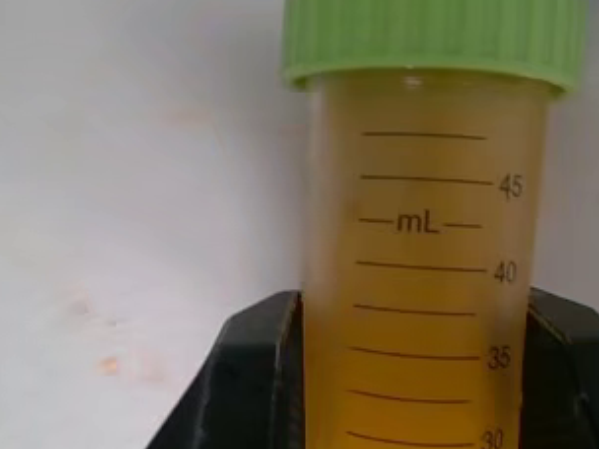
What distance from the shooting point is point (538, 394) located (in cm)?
8.4

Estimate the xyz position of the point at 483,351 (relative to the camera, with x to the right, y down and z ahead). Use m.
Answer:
(0.020, 0.014, 0.083)

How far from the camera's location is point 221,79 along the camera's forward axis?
117mm

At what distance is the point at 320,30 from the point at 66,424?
0.08 m

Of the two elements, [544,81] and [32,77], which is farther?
[32,77]

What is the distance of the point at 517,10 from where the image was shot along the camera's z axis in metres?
0.08

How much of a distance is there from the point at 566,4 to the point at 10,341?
94 mm

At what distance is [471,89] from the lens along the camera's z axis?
0.08m

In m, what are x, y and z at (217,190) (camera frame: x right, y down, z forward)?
(-0.012, -0.005, 0.119)

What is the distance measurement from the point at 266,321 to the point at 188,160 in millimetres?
42

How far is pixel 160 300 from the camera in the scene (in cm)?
12.1

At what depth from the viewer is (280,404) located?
0.232 ft

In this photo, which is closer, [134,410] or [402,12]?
[402,12]

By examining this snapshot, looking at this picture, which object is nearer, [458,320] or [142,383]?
[458,320]

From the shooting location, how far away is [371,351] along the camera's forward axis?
84mm

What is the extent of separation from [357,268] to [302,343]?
1.2cm

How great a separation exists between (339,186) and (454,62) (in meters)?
0.02

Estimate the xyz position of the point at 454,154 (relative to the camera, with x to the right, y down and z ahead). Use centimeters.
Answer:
(1.6, -0.7, 8.1)

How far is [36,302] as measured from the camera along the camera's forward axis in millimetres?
123

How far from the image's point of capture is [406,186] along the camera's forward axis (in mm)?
82
